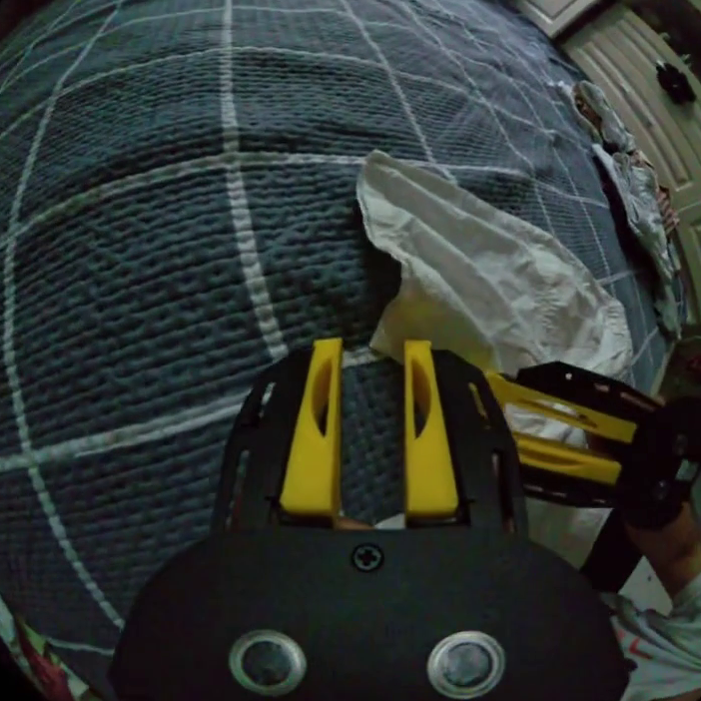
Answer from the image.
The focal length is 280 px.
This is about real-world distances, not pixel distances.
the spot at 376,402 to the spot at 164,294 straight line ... 16.0 centimeters
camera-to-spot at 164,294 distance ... 15.6 centimeters
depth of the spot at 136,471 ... 13.8 centimeters
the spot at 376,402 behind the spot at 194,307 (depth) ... 3.5 centimeters
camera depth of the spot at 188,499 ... 14.6 centimeters
